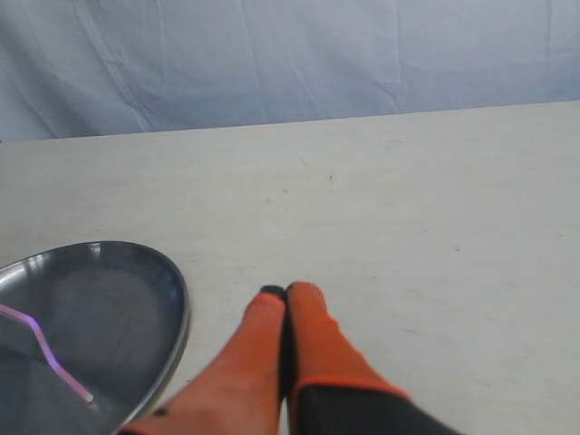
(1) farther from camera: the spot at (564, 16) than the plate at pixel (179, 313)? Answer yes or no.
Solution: Yes.
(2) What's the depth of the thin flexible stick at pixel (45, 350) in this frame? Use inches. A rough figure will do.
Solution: Roughly 15 in from the viewpoint.
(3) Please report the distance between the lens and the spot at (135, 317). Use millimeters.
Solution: The camera is 384 mm from the spot at (135, 317).
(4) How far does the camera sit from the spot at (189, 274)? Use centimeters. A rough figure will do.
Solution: Maybe 42 cm.
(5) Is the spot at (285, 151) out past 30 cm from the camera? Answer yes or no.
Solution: Yes.
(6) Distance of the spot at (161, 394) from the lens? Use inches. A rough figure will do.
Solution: The depth is 12 in.
